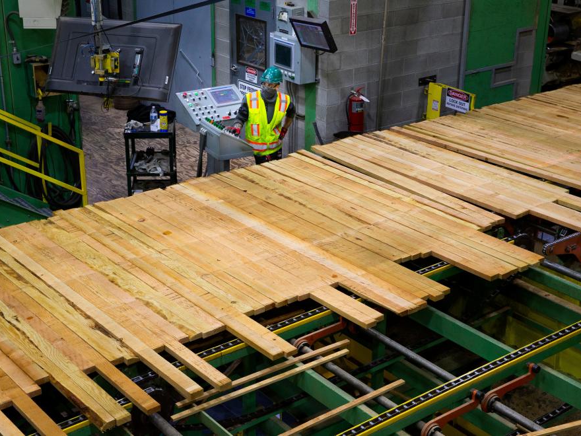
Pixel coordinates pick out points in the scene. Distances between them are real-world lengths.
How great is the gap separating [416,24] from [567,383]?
285 inches

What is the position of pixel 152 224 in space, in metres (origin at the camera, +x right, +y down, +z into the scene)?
(-1.09, 0.05, 6.60)

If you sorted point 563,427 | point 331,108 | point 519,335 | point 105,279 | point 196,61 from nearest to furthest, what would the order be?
point 563,427 → point 105,279 → point 519,335 → point 331,108 → point 196,61

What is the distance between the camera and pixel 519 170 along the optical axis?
765 cm

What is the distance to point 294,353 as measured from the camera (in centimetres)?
497

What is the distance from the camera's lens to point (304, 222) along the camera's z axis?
21.8ft

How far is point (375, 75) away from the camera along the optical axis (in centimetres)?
1114

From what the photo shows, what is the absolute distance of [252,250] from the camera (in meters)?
6.15

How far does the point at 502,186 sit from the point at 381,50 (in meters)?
4.21

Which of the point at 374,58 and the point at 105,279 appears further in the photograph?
the point at 374,58

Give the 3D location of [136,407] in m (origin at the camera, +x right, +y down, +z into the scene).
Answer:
(-0.86, 1.06, 4.67)

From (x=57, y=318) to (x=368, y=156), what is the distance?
3826mm

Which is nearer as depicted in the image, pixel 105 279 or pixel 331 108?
pixel 105 279

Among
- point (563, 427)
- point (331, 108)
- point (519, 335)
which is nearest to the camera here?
point (563, 427)

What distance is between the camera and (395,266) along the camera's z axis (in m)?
5.89

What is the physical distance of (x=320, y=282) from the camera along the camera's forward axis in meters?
5.65

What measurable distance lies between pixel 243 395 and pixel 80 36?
4.48 metres

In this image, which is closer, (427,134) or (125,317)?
(125,317)

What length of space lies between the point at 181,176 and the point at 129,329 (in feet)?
22.2

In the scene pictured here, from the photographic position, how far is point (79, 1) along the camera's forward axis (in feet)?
51.4

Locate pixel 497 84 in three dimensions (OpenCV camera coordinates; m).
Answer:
(3.18, -2.05, 12.79)

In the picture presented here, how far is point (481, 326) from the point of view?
7433mm

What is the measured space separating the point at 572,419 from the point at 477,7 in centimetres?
665
